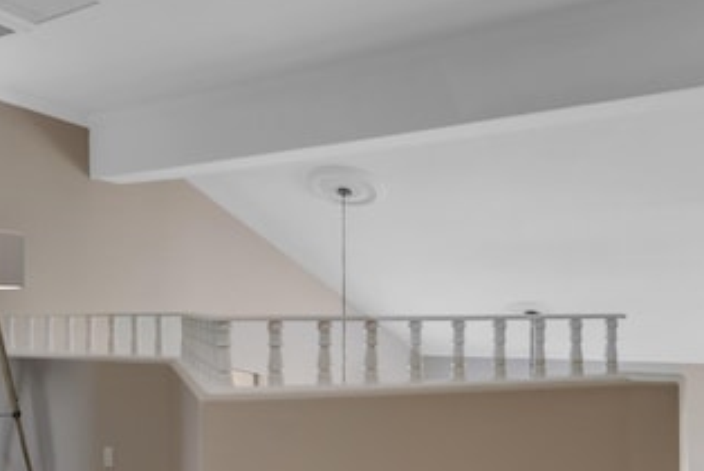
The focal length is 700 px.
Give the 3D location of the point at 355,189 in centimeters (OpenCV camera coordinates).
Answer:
(2, -31, 511)

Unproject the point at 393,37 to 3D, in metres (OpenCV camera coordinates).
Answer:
(0.20, -0.95, 3.60)

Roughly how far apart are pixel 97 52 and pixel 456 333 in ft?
8.06

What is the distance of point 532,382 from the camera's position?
2.59 m

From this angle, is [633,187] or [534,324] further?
[633,187]

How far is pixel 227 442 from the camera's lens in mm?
2194

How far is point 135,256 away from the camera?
5.13 meters

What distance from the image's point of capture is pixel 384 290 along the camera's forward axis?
6449 mm

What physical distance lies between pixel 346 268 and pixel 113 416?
2.92 meters

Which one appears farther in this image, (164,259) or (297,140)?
(164,259)

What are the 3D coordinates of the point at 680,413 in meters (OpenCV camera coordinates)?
(1.28, 0.70, 2.69)

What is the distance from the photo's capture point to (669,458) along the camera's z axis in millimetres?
2657

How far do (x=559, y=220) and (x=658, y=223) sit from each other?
2.01ft

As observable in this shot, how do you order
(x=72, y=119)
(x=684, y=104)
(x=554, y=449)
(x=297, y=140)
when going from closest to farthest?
(x=554, y=449) < (x=684, y=104) < (x=297, y=140) < (x=72, y=119)

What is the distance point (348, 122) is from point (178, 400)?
171cm

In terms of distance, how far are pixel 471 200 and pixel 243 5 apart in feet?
7.38

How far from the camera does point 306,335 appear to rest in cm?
629

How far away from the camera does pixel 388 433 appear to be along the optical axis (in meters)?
2.39

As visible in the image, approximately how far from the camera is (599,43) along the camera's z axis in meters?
3.27

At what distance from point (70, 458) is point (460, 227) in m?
3.07

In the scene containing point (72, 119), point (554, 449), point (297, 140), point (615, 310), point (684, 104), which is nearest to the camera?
point (554, 449)

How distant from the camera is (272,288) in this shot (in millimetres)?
6342

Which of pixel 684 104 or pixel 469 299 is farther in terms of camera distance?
pixel 469 299
